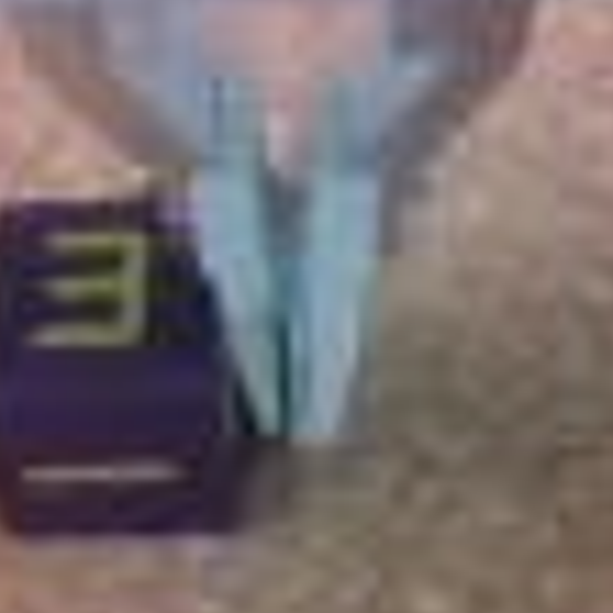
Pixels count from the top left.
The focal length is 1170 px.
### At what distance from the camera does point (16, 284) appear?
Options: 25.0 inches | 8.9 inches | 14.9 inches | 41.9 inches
8.9 inches

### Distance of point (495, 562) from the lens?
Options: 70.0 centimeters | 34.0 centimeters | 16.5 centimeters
16.5 centimeters

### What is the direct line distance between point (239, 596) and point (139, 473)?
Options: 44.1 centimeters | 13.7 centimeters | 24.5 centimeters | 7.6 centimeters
7.6 centimeters

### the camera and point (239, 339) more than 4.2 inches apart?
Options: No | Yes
Yes

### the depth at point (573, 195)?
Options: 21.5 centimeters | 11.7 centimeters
21.5 centimeters

